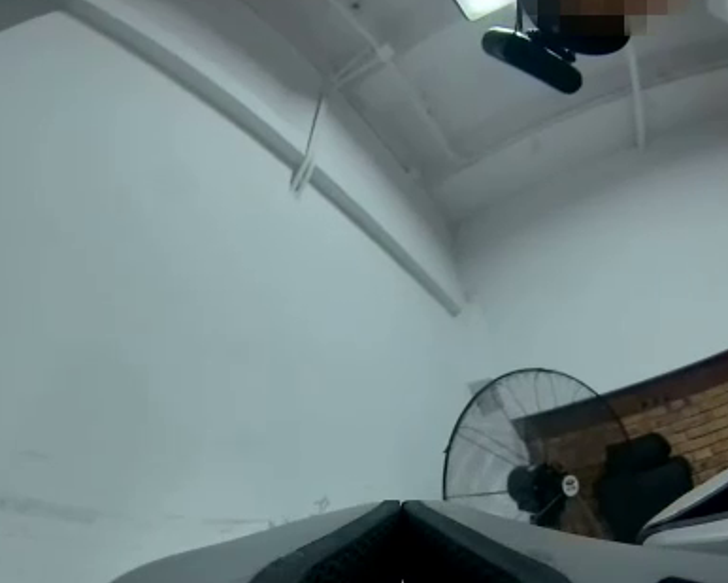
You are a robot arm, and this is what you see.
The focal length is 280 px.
Looking through the camera, the spot at pixel (x=464, y=131) is about 1.9 m away.
Between the spot at pixel (x=476, y=329) and the spot at pixel (x=361, y=282), the one closer to the camera is the spot at pixel (x=361, y=282).
Measured from the camera, the spot at pixel (x=383, y=104) is 1.8 m away.
Along the optical axis, the spot at pixel (x=627, y=233) is offset behind the spot at pixel (x=289, y=293) by 0.6 m.
The spot at pixel (x=142, y=429) is at a depth of 0.4 m.
The distance of the spot at pixel (x=627, y=233) from the spot at pixel (x=464, y=131) is about 1.3 m.
